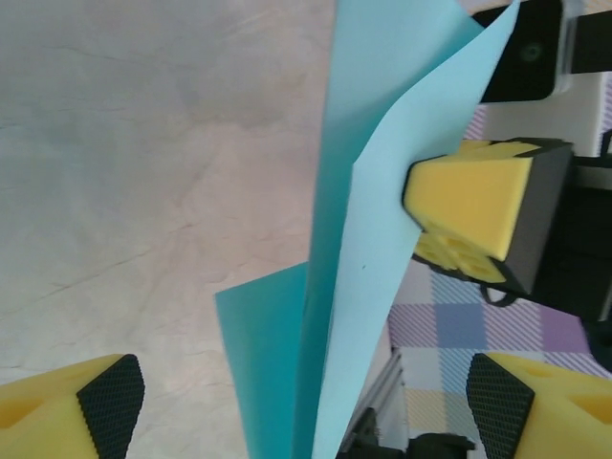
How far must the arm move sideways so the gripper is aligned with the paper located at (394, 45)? That's 27 millimetres to the right.
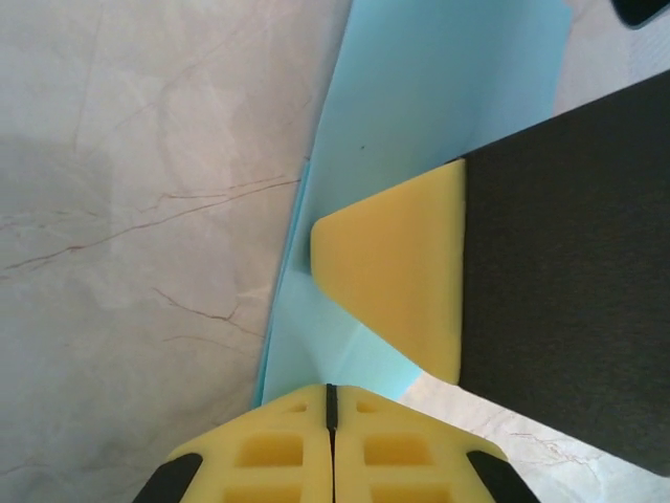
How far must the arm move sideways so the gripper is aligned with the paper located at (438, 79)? That's 30 millimetres to the right.
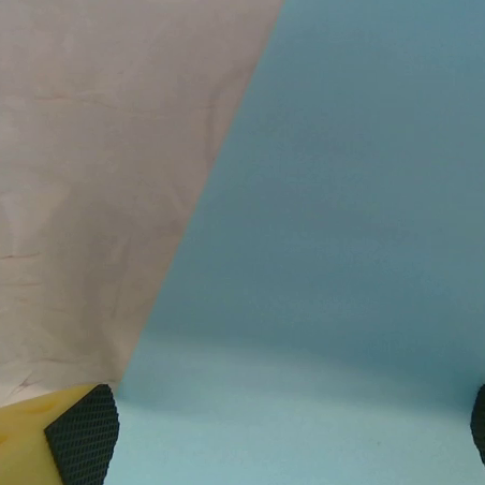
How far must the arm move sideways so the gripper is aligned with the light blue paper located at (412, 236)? That's 23 millimetres to the right.
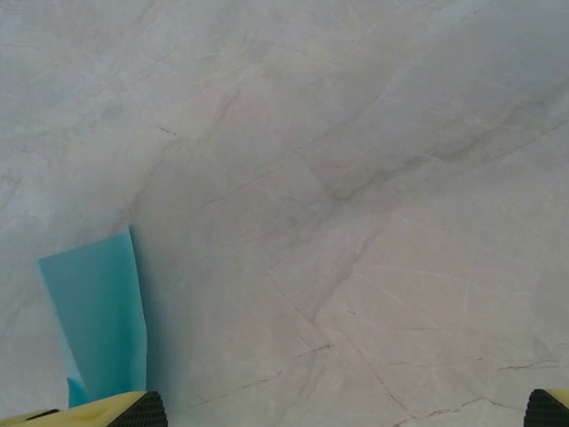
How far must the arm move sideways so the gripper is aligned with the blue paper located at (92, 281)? That's 178 millimetres to the left.
